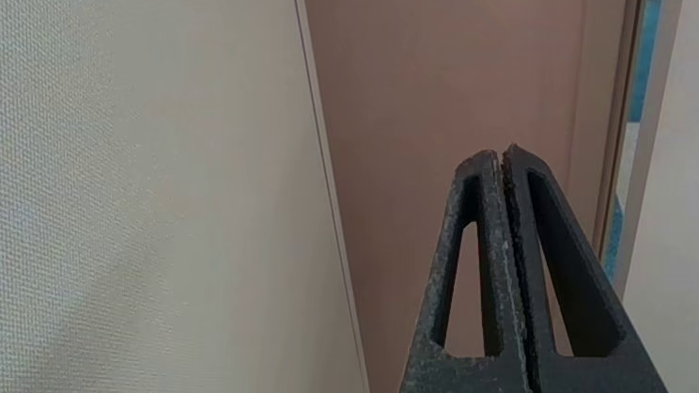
(1) Answer this for the image: the spot at (x=217, y=134) closer to the camera than the spot at (x=534, y=39)? (yes/no)
Solution: yes
(2) Not the pixel distance, the real one: how far is the spot at (x=246, y=307) from the spot at (x=534, y=39)? [millimeters] Leave out the unit.
Solution: 368
(3) For this image, determine the depth of the spot at (x=77, y=241). [millimeters] Leave out the unit.
Solution: 257
(4) Looking at this photo, is the spot at (x=679, y=136) or the spot at (x=246, y=307) farther from where the picture was taken?
Solution: spot at (x=679, y=136)
(5) How much is the distance from the spot at (x=686, y=227) to the spot at (x=217, y=134)? [millimeters] Leave out the unit.
Solution: 446
(6) what is distance between the spot at (x=77, y=241) and the spot at (x=133, y=217)
[millimeters] Leave out the unit.
Solution: 39
(7) Please compare the spot at (x=686, y=227) and the spot at (x=133, y=217) and say which is nearer to the camera.
Solution: spot at (x=133, y=217)
